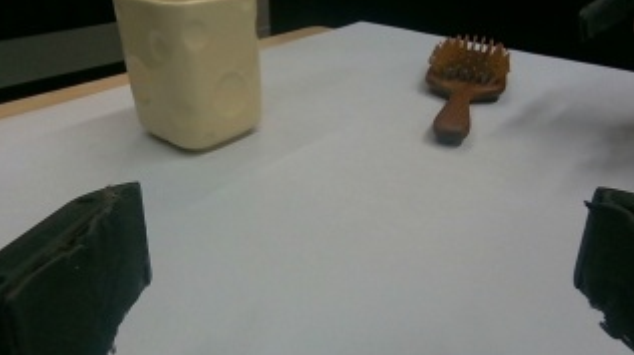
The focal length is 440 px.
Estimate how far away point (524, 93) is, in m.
0.468
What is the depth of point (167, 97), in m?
0.313
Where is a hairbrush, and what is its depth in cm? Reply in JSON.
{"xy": [462, 79], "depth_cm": 44.2}
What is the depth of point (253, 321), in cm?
20.2
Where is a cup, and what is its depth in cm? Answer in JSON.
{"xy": [189, 61], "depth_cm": 29.4}
